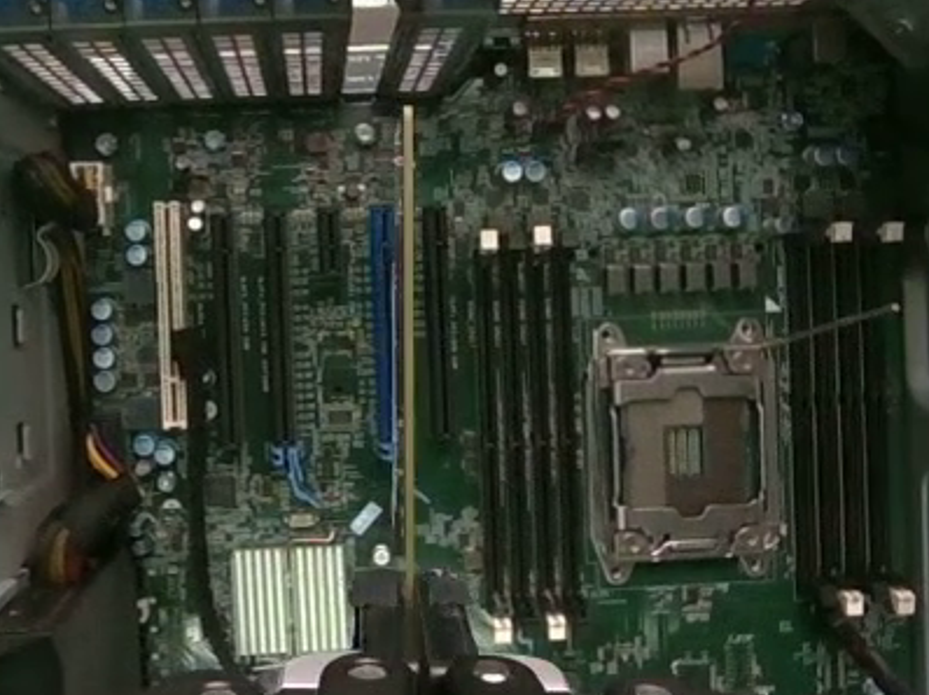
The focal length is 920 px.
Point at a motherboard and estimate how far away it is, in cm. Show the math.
Position in the image: (652, 411)
Edge pixels: (109, 416), (900, 386)
Span in the image = sqrt((900 - 109)**2 + (416 - 386)**2) = 792 px
Real span ~ 31.4 cm
Distance = focal length * real span / span in the image = 920 * 31.4 / 792 = 36.5 cm
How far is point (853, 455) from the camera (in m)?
0.363
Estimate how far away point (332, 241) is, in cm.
35.2
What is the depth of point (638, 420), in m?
0.361
